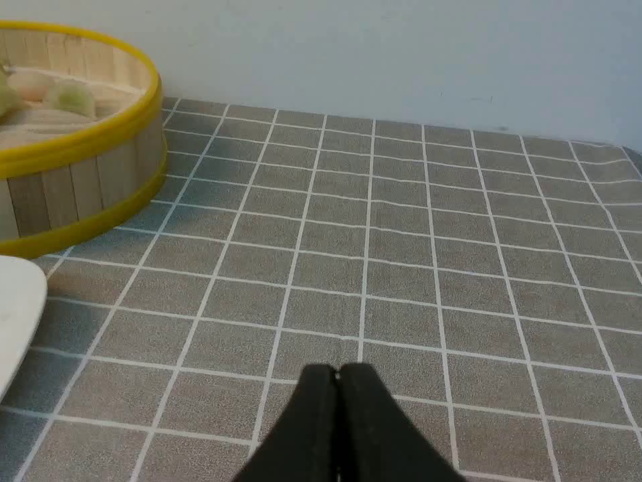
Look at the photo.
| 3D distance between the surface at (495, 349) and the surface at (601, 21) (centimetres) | 34.3 |
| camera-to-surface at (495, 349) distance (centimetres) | 34.4 |
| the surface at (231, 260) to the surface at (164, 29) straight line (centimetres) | 28.5 |
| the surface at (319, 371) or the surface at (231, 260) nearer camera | surface at (319, 371) |
